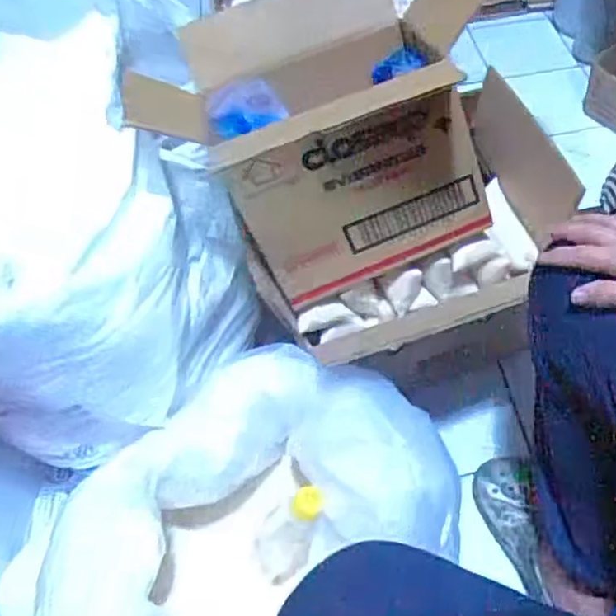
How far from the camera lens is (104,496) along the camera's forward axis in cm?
72.6

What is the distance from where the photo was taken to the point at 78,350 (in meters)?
0.687

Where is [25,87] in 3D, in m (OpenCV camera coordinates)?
(-0.303, -0.249, 0.792)

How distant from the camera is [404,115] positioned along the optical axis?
0.622m

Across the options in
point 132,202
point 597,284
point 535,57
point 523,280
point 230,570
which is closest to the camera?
point 597,284

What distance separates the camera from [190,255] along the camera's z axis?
82.2 cm

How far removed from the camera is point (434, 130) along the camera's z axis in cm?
63.9

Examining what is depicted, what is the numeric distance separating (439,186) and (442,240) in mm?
75

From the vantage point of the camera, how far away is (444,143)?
2.148ft

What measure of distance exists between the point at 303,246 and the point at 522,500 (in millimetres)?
402

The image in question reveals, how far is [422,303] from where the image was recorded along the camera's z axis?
805 millimetres

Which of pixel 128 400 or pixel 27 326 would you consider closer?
pixel 27 326

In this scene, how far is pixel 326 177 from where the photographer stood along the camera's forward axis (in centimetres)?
67.4

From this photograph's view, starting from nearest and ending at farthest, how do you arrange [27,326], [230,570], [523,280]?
[27,326], [523,280], [230,570]

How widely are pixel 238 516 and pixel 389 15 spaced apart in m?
0.649

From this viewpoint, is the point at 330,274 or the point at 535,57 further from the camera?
the point at 535,57

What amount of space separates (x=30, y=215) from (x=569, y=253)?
0.533m

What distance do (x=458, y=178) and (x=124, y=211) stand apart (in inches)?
13.55

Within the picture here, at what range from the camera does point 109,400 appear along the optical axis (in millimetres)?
757

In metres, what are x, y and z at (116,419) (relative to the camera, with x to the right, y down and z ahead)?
(-0.190, 0.110, 0.776)

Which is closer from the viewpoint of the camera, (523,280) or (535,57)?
(523,280)

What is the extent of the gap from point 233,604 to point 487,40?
3.739 feet

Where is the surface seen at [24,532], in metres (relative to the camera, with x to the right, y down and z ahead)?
(-0.314, 0.251, 0.902)
